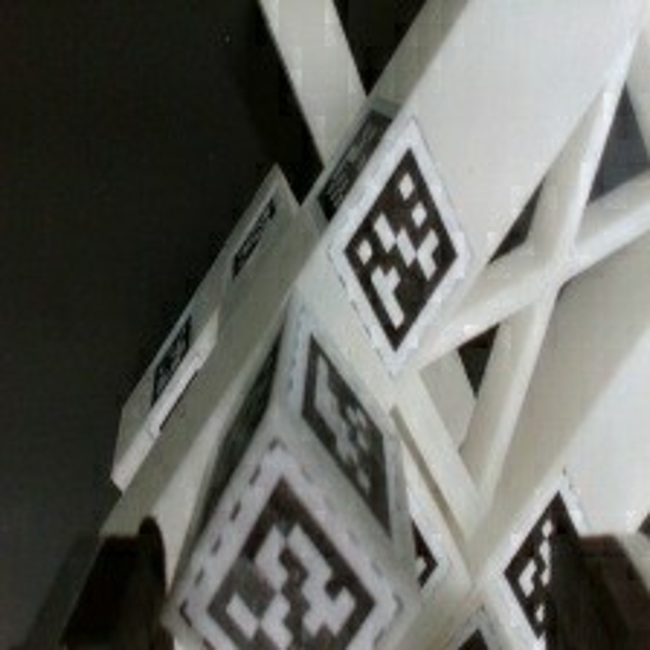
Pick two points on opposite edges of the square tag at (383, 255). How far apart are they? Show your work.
Actual span ≈ 2.8 cm
Endpoints: (341, 273), (456, 225)
Span in pixels = sqrt((456 - 341)^2 + (273 - 225)^2) = 125 px
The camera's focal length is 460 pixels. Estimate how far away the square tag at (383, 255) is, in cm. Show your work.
Depth = focal length * actual span / span in pixels = 460 * 2.8 / 125 = 10.3 cm
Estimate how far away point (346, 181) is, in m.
0.107
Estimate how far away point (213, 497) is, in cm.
8.0
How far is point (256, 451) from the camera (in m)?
0.071
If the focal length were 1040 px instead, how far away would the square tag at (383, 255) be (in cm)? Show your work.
Depth = focal length * actual span / span in pixels = 1040 * 2.8 / 125 = 23.3 cm
